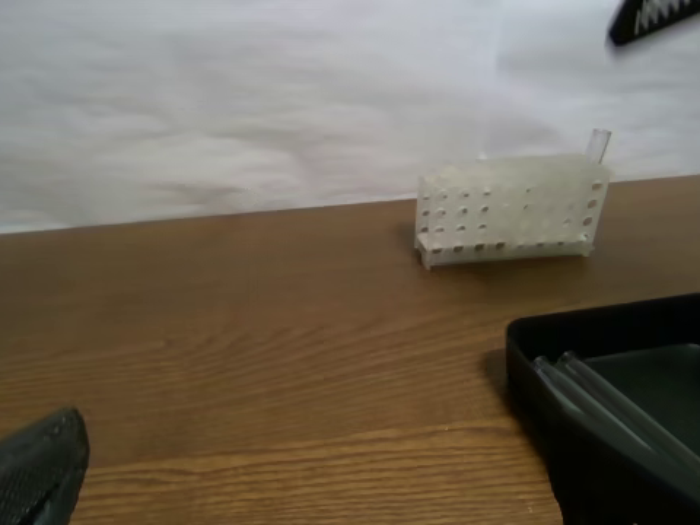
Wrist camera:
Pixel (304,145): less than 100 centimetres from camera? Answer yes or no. yes
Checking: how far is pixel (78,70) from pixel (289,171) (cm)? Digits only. 27.0
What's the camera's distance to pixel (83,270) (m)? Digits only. 0.504
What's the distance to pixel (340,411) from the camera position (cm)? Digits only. 33.1
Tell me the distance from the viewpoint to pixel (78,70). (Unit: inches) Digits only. 20.3
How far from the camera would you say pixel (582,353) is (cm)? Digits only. 37.0
